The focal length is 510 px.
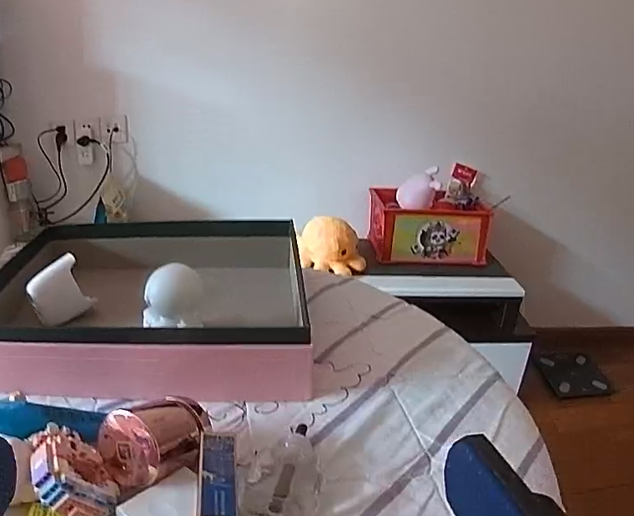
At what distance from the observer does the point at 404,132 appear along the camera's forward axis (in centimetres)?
148.7

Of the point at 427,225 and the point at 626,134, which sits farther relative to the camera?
the point at 626,134

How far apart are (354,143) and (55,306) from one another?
1189 mm

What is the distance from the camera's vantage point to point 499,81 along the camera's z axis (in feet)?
4.763

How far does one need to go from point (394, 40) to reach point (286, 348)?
128.6cm

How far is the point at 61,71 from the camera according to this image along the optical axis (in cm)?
132.5

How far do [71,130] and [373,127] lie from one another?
0.898 m

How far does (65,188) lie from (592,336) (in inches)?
76.59

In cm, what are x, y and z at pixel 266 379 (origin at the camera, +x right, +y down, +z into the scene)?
(-3.3, 8.2, 34.3)

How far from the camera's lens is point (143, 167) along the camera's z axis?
1454 mm

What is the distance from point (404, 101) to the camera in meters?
1.455

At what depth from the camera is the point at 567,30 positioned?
1.405m

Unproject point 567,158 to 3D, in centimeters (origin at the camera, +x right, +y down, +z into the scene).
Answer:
(84.2, -33.5, 154.9)

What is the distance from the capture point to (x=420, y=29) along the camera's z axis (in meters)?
1.386

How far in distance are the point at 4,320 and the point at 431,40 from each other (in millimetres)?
1369

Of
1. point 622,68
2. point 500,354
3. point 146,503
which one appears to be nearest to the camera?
point 146,503

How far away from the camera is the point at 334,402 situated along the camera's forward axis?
0.348 m

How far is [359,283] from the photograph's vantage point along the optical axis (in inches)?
20.91

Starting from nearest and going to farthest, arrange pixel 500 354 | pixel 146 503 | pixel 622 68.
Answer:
pixel 146 503, pixel 500 354, pixel 622 68

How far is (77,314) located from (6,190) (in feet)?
3.747

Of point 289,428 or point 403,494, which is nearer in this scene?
point 403,494

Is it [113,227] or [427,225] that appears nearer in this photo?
[113,227]

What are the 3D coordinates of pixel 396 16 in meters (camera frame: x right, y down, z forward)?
(0.252, -0.695, 1.368)
